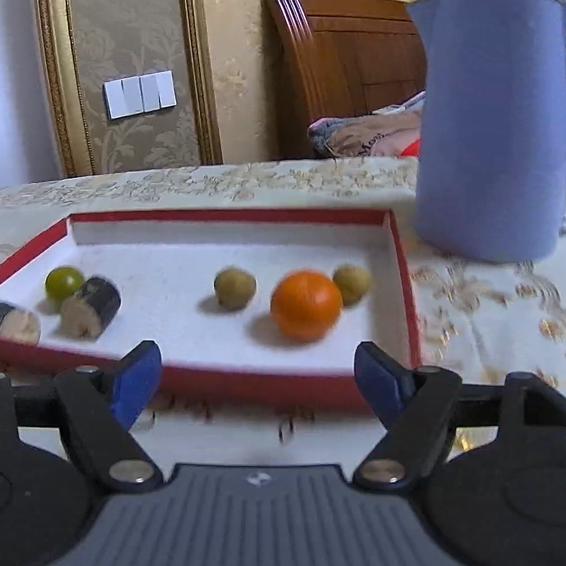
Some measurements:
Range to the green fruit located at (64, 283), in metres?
Roughly 0.31 metres.
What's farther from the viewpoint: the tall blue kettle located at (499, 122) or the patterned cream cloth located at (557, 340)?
The tall blue kettle is further.
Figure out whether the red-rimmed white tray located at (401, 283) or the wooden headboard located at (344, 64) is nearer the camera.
The red-rimmed white tray is closer.
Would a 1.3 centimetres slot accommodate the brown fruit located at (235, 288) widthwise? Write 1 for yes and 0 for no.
0
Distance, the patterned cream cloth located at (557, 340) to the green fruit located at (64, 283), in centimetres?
They're about 36 centimetres apart.
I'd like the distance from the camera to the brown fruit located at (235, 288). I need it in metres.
0.29 metres from the camera.
